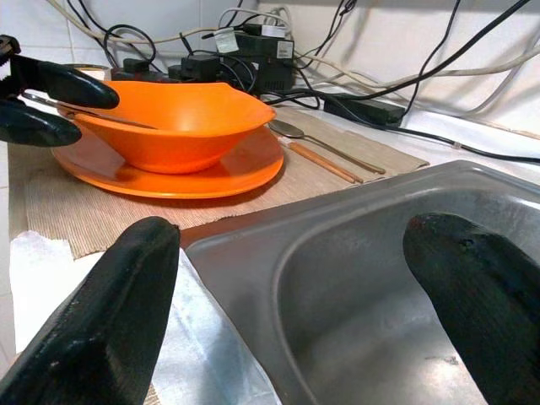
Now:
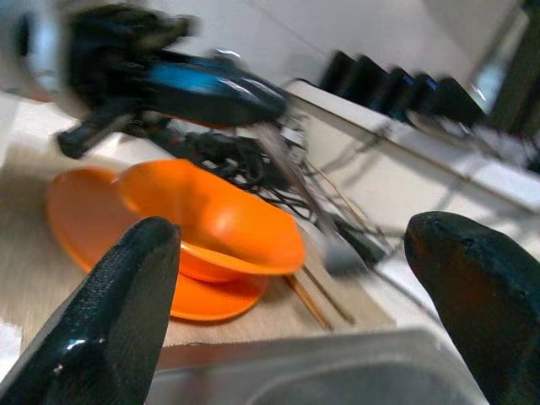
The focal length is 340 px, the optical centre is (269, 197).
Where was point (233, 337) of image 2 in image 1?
[261, 206]
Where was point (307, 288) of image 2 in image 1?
[327, 157]
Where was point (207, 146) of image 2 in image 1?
[189, 71]
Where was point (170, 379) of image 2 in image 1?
[210, 244]
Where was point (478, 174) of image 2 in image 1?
out of view
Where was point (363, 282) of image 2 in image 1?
[386, 141]
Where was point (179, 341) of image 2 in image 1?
[210, 219]
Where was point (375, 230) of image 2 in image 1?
[386, 89]
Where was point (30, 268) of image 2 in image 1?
[59, 201]
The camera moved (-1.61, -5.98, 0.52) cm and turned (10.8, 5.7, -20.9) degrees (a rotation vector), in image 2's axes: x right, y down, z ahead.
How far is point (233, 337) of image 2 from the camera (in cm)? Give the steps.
Same point in image 1: (261, 206)
Lens distortion: small
With the camera's turn undone = (261, 206) rotated by (-10.8, -5.7, 20.9) degrees = (212, 260)
Shift in y = 260 − 337 = -77 px
Pixels from centre = 260 − 197 = 63 px
Depth = (focal length × move down − pixels from centre × move ahead) / shift = (340 × (-5.98) − 63 × 0.52) / (-77) = (-2033.2 − 32.76) / (-77) = -2065.96 / (-77) = 26.8 cm
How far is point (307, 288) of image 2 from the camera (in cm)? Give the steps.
Same point in image 1: (327, 157)
Lens distortion: small
With the camera's turn undone = (327, 157) rotated by (-10.8, -5.7, 20.9) degrees = (292, 237)
Shift in y = 237 − 288 = -51 px
Pixels from centre = 237 − 197 = 40 px
Depth = (focal length × move down − pixels from centre × move ahead) / shift = (340 × (-5.98) − 40 × 0.52) / (-51) = (-2033.2 − 20.8) / (-51) = -2054 / (-51) = 40.3 cm
